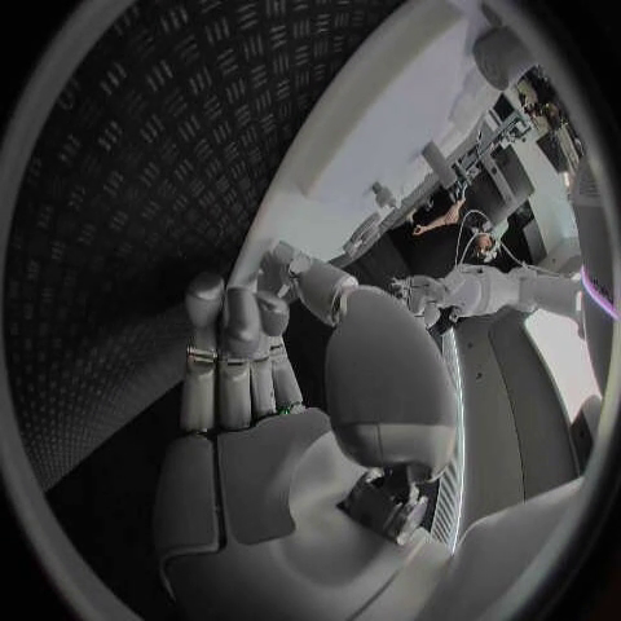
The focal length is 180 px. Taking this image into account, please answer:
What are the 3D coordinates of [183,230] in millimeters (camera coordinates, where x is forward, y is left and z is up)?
(64, 55, 28)

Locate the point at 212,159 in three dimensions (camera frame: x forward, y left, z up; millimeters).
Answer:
(50, 34, 44)

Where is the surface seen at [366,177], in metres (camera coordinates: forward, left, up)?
(0.095, -0.039, 0.067)

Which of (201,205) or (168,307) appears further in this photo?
(168,307)

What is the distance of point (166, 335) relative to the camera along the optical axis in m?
0.114

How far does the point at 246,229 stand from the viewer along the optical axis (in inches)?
3.87

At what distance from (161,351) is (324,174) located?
16.7cm

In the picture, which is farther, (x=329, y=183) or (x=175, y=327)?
(x=175, y=327)

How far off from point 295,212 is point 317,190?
31mm

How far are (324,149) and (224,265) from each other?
85 millimetres

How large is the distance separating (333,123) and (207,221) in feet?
0.217

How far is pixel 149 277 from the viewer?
0.213 feet

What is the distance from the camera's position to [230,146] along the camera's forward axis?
0.051 m

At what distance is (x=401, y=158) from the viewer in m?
0.100

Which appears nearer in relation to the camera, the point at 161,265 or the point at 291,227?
the point at 161,265

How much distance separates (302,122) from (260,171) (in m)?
0.027

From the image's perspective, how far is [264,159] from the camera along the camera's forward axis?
67mm

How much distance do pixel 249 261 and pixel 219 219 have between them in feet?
0.128

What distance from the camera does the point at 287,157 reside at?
0.071 m

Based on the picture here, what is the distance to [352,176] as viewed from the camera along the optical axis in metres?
0.083

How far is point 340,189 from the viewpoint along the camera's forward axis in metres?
0.088
